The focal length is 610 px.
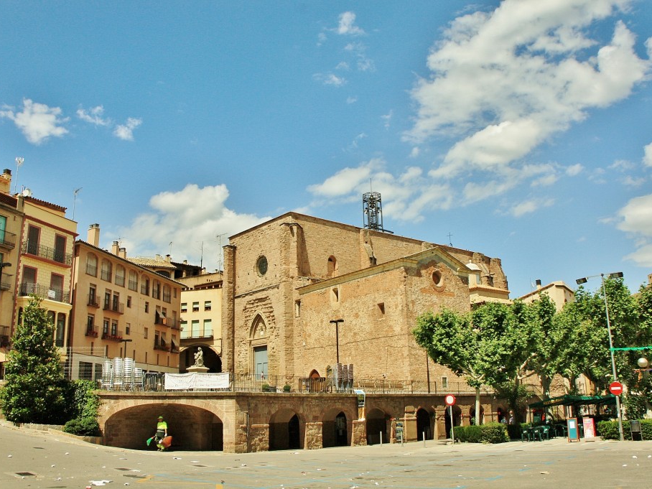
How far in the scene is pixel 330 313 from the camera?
43392 millimetres

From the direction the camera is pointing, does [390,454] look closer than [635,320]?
Yes

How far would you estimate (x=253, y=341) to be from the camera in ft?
158

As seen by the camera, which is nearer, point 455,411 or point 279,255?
point 455,411

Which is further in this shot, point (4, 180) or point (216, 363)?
point (216, 363)

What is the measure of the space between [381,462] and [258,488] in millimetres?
8781

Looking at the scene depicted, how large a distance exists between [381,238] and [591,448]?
29657 mm

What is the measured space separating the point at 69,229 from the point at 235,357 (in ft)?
55.0

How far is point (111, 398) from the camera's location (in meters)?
27.6

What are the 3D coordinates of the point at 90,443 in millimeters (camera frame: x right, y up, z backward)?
(-9905, -8381, -25675)

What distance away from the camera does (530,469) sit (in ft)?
57.3

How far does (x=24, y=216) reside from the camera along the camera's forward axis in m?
36.3

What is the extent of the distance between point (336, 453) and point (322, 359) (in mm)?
17255

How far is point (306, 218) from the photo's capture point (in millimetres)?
47291

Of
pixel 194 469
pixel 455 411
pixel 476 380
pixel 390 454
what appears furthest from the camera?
pixel 455 411

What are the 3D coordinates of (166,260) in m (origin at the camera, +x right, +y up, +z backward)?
(-18.34, -1.83, -70.48)

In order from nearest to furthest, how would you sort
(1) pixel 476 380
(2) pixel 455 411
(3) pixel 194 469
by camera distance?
(3) pixel 194 469 → (1) pixel 476 380 → (2) pixel 455 411

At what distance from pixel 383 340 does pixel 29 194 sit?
25.3 m

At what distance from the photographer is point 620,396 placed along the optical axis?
97.8ft

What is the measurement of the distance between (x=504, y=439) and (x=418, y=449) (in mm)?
4662

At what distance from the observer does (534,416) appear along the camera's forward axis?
41413 millimetres

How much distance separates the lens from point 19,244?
35485 millimetres

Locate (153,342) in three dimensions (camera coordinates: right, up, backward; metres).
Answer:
(-14.25, -8.12, -50.41)
